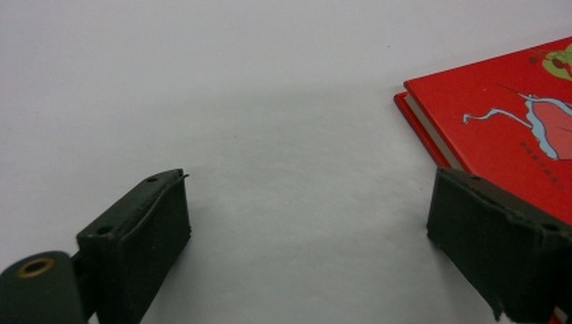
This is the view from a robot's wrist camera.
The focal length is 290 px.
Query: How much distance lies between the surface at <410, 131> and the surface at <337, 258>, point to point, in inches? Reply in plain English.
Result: Straight line: 2.4 in.
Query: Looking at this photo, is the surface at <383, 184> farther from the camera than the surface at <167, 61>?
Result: no
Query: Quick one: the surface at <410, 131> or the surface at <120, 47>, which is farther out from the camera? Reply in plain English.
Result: The surface at <120, 47> is the farther one.
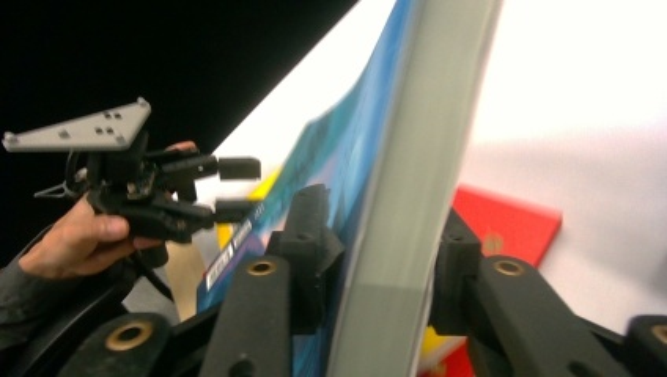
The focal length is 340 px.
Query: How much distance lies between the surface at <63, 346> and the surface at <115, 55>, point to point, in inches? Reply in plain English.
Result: Straight line: 35.2 in.
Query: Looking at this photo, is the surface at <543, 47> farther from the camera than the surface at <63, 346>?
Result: no
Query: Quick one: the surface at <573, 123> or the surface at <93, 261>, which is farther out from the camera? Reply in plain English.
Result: The surface at <93, 261> is the farther one.
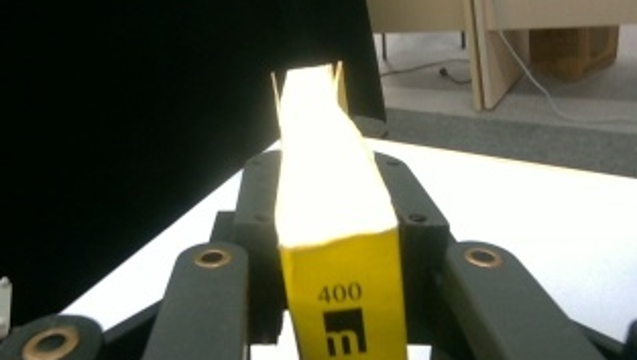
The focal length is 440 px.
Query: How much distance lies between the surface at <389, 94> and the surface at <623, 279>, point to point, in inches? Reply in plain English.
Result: Straight line: 71.0 in.
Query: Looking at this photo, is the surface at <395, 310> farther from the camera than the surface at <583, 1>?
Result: no
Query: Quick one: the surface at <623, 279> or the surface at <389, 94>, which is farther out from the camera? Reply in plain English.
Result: The surface at <389, 94> is the farther one.
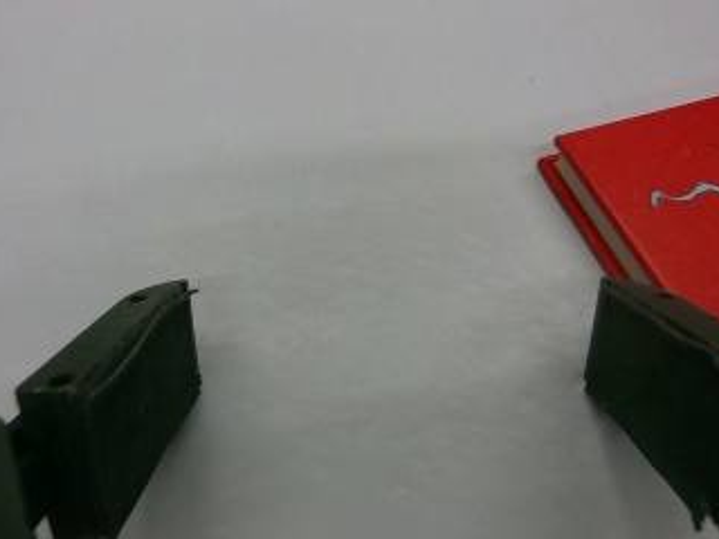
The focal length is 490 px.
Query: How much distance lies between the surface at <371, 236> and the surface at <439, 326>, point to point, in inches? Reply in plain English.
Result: Straight line: 1.1 in.
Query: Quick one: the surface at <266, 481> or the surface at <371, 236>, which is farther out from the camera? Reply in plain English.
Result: The surface at <371, 236> is the farther one.
